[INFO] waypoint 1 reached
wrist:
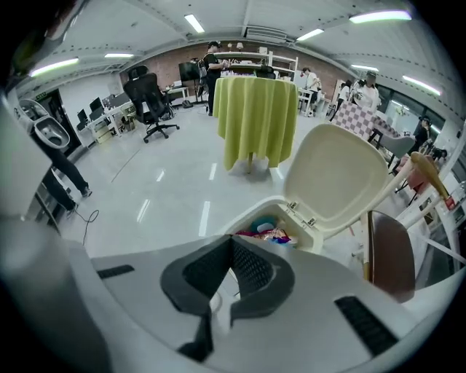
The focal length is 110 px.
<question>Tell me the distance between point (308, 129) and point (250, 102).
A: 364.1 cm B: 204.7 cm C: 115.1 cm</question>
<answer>B</answer>
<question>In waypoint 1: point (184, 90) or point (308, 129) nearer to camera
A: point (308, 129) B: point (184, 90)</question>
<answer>A</answer>
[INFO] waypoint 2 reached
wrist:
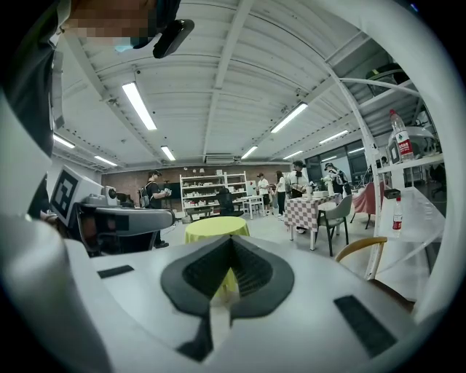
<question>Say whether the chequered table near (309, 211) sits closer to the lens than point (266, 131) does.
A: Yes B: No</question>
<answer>A</answer>
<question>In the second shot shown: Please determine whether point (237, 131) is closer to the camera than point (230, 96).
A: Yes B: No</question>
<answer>B</answer>
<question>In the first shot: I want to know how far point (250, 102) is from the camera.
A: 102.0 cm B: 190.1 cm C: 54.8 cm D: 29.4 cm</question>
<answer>C</answer>
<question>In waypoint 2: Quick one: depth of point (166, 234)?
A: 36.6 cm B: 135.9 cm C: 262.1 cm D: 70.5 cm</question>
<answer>C</answer>
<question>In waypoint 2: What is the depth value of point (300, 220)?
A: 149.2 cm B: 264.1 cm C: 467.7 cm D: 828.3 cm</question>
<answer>A</answer>
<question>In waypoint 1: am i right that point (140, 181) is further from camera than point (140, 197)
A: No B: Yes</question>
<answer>B</answer>
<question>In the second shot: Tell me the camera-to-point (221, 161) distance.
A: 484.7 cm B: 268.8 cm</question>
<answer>A</answer>
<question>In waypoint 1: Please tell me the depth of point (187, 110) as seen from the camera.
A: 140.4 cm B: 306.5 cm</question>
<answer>B</answer>
